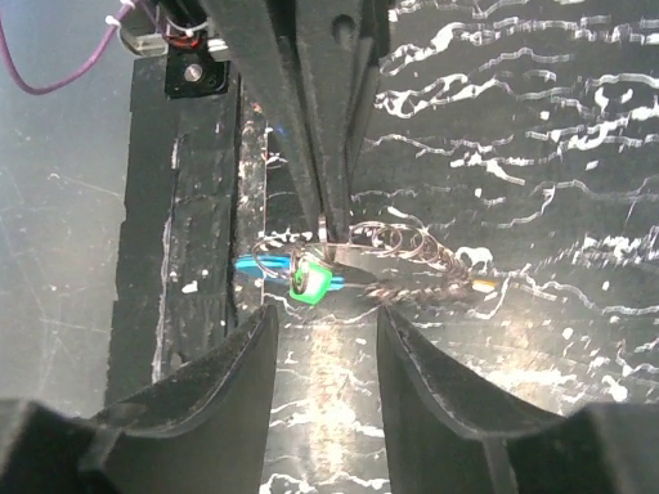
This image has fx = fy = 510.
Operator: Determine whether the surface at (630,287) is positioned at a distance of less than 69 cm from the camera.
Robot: Yes.
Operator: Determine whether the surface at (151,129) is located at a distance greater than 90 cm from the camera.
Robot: No.
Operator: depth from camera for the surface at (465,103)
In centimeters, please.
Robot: 46.1 cm.
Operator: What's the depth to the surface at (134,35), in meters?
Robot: 0.539 m.
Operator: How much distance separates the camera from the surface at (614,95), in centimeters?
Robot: 43.2 cm.
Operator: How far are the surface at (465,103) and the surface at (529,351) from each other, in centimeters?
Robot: 22.6 cm.
